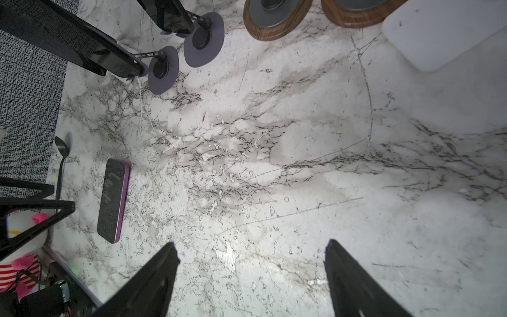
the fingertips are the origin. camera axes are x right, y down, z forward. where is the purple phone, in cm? (-25.2, 1.0, 24.8)
